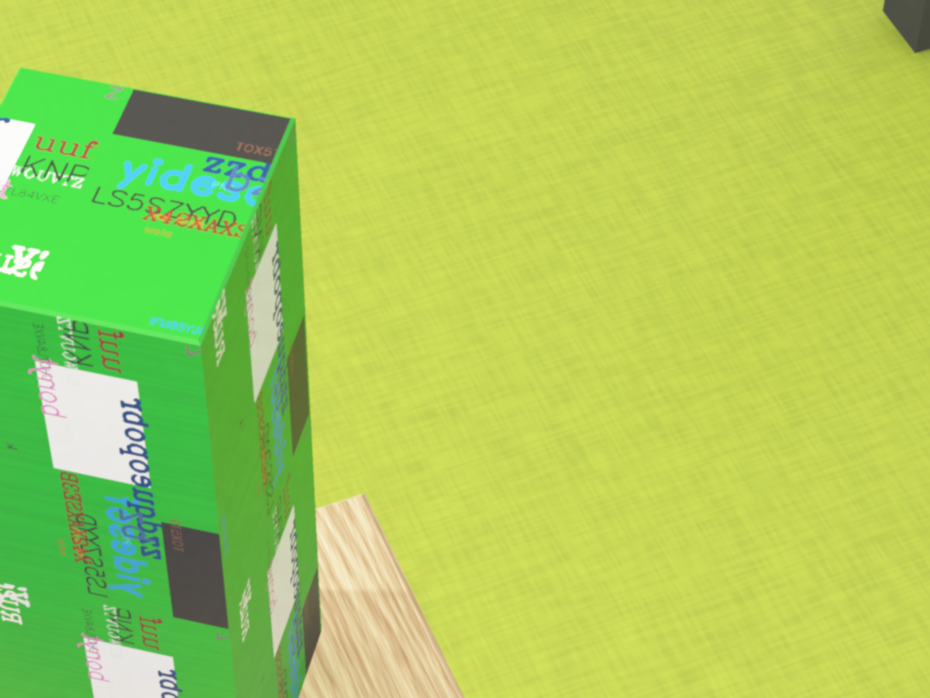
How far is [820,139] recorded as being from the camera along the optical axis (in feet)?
6.866

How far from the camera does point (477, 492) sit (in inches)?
72.97

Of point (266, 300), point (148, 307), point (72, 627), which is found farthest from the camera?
point (72, 627)

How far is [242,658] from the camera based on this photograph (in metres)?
0.653

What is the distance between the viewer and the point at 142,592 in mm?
628

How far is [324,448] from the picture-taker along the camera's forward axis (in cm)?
187.8

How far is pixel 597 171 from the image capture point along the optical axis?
2065mm

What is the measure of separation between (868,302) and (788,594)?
286 mm

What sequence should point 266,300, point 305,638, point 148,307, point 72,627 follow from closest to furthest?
point 148,307, point 266,300, point 72,627, point 305,638

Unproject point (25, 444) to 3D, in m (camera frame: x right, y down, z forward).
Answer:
(-0.101, 0.022, 0.593)

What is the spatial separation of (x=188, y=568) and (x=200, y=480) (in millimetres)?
37

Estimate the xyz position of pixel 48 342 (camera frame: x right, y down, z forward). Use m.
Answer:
(-0.091, -0.001, 0.562)

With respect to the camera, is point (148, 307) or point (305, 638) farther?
point (305, 638)

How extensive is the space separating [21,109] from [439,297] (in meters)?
1.383

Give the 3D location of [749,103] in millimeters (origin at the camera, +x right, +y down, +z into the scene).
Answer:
(233, -201, 2119)

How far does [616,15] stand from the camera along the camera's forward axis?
218.6cm

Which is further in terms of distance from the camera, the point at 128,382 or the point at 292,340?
the point at 292,340

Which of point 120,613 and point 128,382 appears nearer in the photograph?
point 128,382

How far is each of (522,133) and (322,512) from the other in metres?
1.332

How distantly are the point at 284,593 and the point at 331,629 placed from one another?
0.221ft

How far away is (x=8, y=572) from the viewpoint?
0.636 metres

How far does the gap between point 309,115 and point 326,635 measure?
138.0cm

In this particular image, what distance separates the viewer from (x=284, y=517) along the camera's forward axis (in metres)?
0.670
